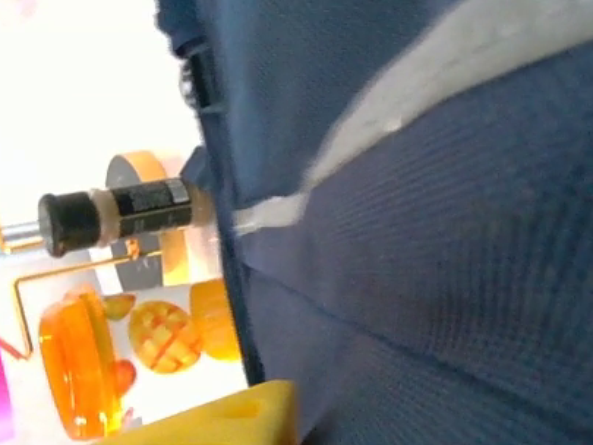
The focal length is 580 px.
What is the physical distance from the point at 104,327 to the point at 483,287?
0.31m

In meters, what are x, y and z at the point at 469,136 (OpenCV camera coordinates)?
(0.022, -0.011, 0.071)

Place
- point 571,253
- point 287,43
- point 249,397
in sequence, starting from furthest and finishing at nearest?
point 287,43 > point 249,397 > point 571,253

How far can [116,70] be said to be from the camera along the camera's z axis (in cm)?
54.9

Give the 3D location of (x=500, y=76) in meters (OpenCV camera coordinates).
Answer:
(0.024, -0.017, 0.066)

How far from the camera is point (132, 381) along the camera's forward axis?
0.35 m

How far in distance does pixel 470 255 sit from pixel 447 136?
16 mm

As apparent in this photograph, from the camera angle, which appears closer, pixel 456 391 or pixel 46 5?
pixel 456 391

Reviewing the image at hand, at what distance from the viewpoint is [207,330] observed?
0.38 meters

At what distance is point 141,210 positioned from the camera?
0.39 metres

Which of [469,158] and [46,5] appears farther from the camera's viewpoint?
[46,5]

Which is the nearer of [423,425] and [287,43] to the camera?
[423,425]

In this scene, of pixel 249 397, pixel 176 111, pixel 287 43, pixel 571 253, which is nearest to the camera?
pixel 571 253

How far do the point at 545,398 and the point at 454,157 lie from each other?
1.23 inches

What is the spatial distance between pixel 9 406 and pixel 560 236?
1.253 ft

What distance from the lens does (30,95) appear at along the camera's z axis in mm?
596

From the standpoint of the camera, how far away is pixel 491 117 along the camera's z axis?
0.220ft

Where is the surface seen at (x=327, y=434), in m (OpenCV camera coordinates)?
(0.005, 0.032, 0.089)

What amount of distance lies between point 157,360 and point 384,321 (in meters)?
0.29

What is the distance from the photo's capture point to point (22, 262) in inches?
19.42

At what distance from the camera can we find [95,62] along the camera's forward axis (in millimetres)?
590

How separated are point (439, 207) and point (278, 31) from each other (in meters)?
0.08

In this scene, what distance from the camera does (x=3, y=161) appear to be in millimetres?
673
